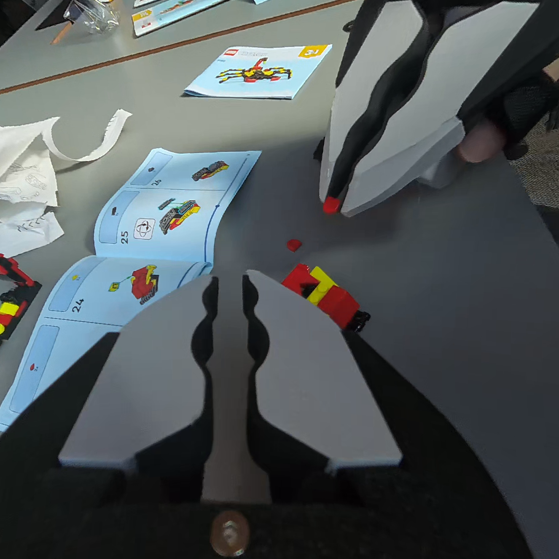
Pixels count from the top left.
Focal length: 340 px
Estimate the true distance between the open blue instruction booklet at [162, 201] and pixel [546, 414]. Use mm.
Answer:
253 millimetres
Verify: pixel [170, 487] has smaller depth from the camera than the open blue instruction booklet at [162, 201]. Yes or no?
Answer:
yes
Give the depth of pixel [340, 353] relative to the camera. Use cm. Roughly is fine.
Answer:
9 centimetres
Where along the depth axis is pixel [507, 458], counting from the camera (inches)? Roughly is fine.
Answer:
6 inches
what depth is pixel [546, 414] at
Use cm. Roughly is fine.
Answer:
16 centimetres
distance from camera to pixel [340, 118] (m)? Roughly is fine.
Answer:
0.17 metres
